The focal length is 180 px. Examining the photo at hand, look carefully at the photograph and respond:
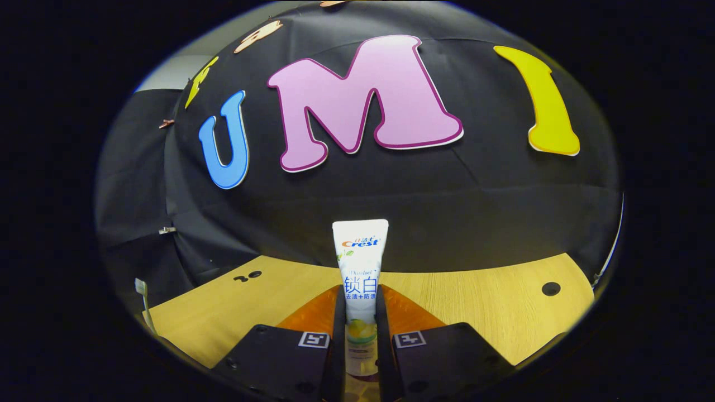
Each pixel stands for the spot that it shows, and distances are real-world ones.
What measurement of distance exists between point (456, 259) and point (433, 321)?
322 millimetres

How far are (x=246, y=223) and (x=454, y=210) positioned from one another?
62.0 cm

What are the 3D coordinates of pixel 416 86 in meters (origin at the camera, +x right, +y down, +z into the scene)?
(0.096, -0.224, 0.223)

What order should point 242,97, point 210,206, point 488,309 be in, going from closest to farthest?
1. point 488,309
2. point 242,97
3. point 210,206

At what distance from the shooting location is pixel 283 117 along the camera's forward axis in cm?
31.3

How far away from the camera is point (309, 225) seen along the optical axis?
432 mm

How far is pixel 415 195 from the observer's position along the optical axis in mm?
308

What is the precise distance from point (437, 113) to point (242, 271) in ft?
2.642

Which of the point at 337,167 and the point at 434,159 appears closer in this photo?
the point at 434,159

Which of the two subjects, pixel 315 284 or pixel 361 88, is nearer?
pixel 361 88

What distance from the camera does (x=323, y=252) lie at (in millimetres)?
477

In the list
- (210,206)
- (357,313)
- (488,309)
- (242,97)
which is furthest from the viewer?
(210,206)

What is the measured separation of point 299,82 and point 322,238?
1.380 feet

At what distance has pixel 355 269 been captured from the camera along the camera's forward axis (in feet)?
0.403

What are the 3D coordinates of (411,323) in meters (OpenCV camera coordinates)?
(0.030, 0.075, 0.078)

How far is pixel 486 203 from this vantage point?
0.873 feet

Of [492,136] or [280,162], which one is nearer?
[492,136]

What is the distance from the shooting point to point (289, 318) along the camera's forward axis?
0.081 meters

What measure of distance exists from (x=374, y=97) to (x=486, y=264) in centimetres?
45.6

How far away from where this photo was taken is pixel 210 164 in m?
0.454

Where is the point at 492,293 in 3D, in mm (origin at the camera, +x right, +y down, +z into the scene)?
(268, 198, 241)

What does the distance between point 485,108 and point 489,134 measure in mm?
53

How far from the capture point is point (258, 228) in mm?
532
